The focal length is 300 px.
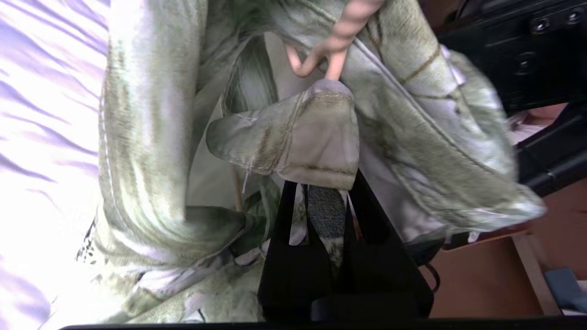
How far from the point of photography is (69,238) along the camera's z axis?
302 millimetres

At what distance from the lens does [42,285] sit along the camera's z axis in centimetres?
27.9

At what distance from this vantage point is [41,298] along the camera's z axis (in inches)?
10.79
